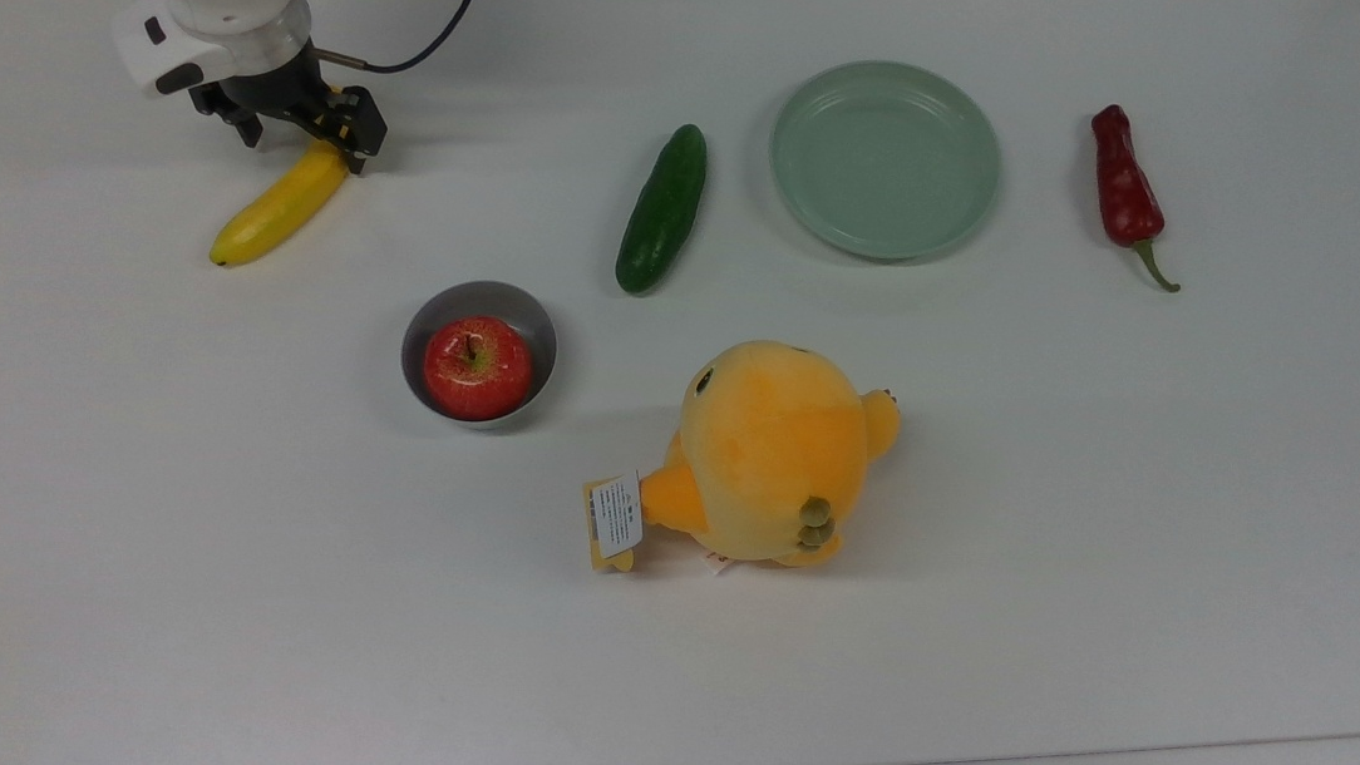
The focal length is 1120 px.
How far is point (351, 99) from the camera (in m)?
0.86
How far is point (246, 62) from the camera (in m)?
0.77
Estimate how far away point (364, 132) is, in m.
0.88
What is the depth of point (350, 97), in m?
0.86
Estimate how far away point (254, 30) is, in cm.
74.6
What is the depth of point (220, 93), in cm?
91.3
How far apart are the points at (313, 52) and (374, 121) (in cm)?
8.0
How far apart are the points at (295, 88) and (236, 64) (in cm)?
6.0
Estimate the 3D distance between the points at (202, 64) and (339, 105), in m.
0.12
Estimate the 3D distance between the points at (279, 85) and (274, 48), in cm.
4.9
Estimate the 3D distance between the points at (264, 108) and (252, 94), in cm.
1.8
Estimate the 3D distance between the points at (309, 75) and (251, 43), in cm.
8.0
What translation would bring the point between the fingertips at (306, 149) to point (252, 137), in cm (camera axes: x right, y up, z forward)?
-4.2, 0.9, -1.0
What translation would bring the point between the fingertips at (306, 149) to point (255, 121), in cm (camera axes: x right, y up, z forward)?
-4.0, 2.3, -1.1
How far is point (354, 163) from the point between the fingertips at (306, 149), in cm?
5.4
